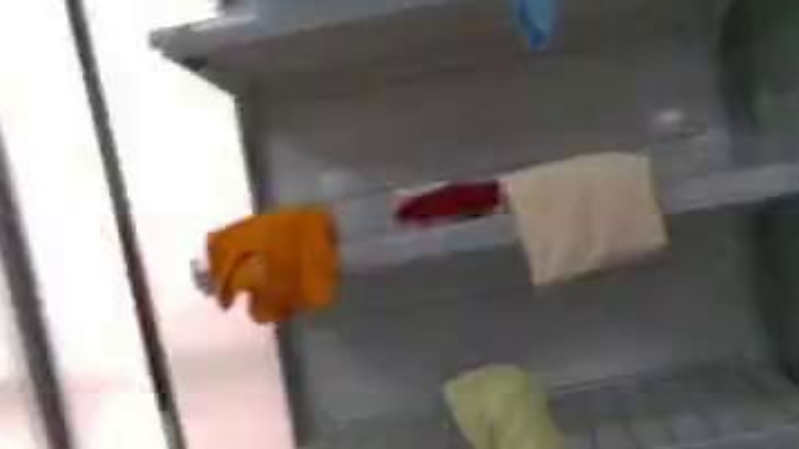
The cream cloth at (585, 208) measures 0.191 metres across.
